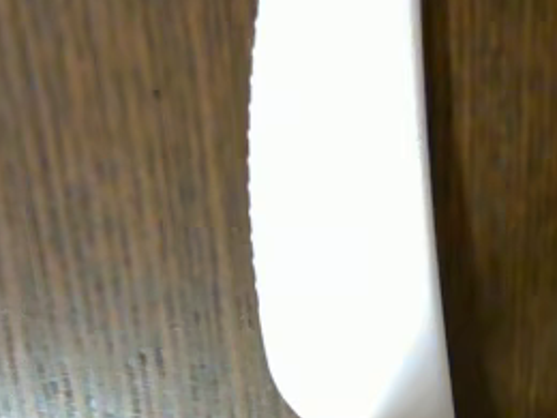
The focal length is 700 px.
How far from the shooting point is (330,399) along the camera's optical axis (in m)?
0.093

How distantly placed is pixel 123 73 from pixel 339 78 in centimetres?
2.5

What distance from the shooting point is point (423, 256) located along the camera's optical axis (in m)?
0.085

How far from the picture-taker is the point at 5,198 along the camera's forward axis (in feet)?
0.311

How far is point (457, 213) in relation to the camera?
84mm

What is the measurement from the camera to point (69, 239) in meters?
0.095

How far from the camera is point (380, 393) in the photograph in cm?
9.1

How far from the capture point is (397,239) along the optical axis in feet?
0.279

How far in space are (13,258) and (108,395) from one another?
0.85 inches

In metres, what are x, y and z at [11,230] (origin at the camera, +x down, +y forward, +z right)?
(0.003, 0.096, -0.032)

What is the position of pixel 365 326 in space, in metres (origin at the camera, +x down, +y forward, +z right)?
(0.015, 0.089, 0.011)

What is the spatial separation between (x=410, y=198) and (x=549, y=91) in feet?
0.068

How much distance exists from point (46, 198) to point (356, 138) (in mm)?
39

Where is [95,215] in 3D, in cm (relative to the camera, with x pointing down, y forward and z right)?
(0.1, 9.3, -2.2)

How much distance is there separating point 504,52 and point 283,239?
0.035m

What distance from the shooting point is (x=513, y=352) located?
0.285ft

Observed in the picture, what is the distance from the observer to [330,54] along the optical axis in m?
0.082
